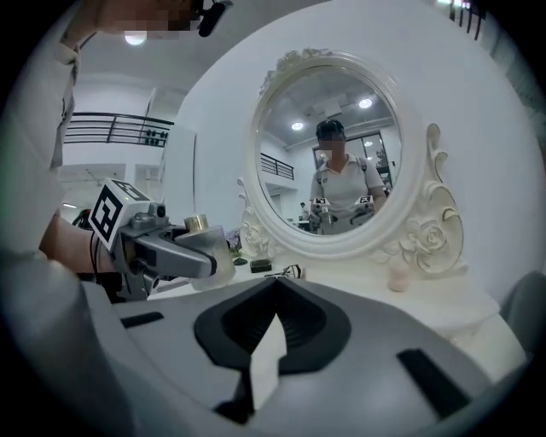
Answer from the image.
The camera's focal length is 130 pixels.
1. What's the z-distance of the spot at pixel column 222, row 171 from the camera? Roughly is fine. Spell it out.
sixty-five centimetres
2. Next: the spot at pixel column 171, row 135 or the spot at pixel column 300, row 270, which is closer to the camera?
the spot at pixel column 300, row 270
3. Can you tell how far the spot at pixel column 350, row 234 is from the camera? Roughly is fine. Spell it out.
twenty-six centimetres
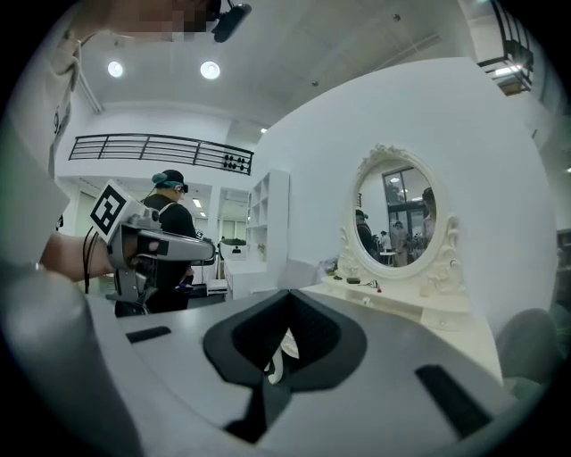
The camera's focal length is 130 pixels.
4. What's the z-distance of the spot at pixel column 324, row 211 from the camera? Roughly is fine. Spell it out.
one hundred four centimetres
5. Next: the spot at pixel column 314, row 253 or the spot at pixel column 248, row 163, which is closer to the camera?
the spot at pixel column 314, row 253
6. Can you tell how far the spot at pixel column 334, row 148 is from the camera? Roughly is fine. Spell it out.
ninety-six centimetres
